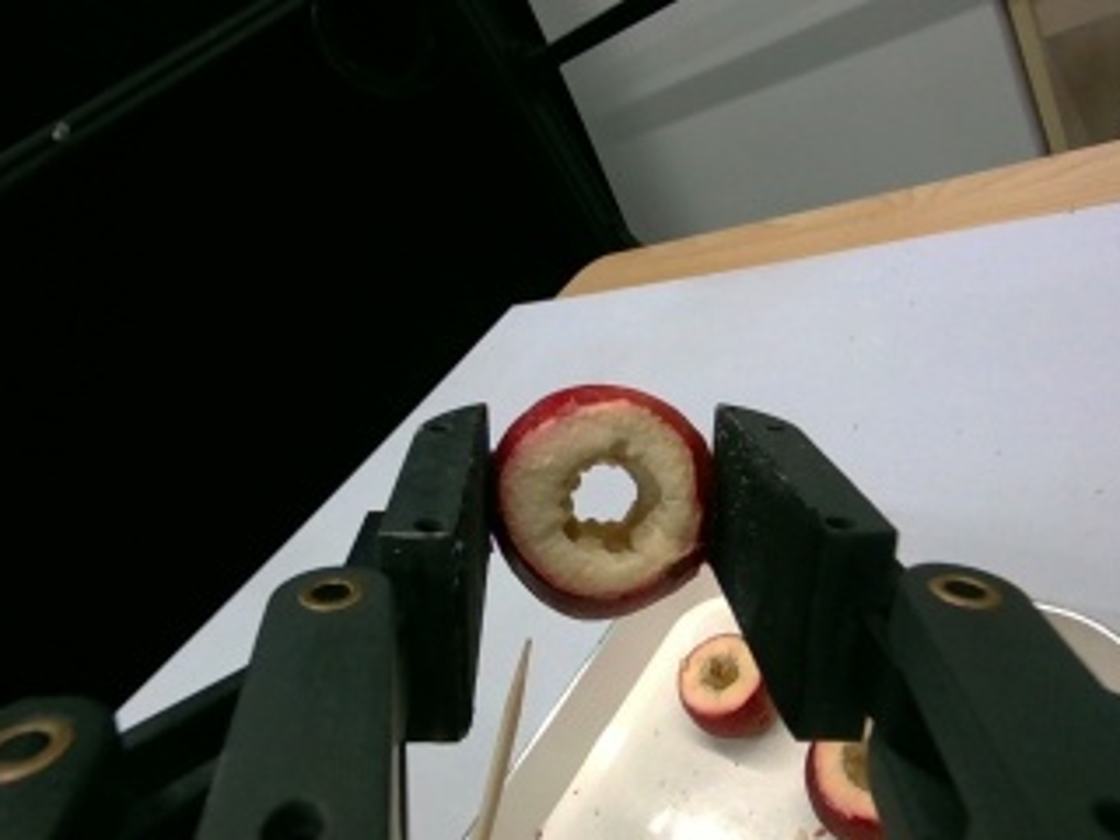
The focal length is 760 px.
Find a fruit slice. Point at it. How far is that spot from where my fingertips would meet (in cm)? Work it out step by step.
Where the fingertips would meet: pixel (597, 463), depth ≈ 11.2 cm
Fruit slice: pixel (596, 568), depth ≈ 8.1 cm
Ahead = object depth - fingertip depth = 8.1 - 11.2 = -3.1 cm
Right of the fingertips ≈ -0.3 cm
Down from the fingertips ≈ 0.9 cm
Straight-line distance = sqrt(ahead^2 + right^2 + down^2) = sqrt((-3.1)^2 + (-0.3)^2 + 0.9^2) = 3.2 cm
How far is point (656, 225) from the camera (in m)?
1.789
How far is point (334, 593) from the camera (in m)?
0.066
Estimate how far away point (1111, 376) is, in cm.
24.6
